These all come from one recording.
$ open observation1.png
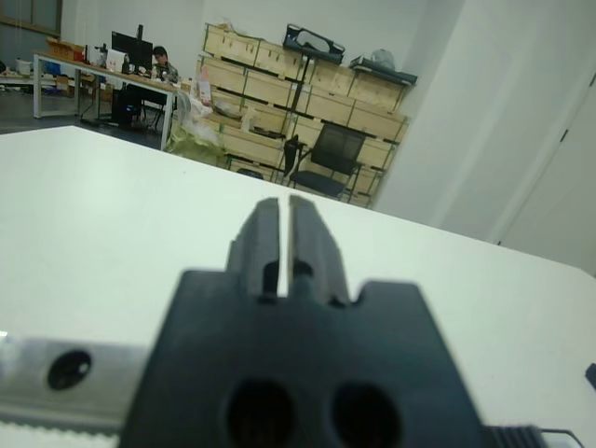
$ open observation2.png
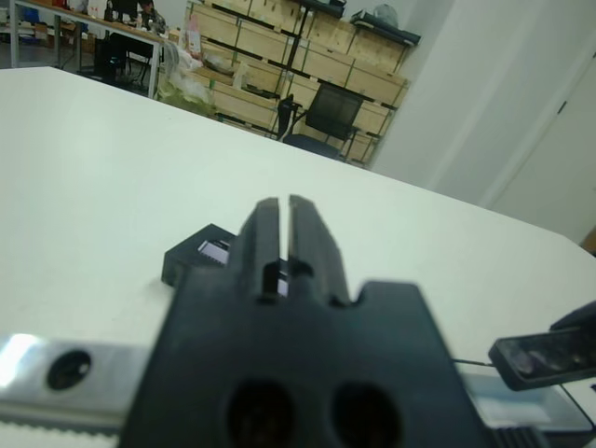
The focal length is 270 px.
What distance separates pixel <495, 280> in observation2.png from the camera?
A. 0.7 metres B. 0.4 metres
B. 0.4 metres
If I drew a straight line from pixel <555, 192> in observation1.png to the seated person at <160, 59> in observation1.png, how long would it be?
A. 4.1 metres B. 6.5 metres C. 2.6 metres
A. 4.1 metres
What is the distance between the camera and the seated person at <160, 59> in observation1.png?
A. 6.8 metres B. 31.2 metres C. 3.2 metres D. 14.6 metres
C. 3.2 metres
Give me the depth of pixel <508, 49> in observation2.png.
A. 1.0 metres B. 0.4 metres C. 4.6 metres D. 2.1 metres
D. 2.1 metres
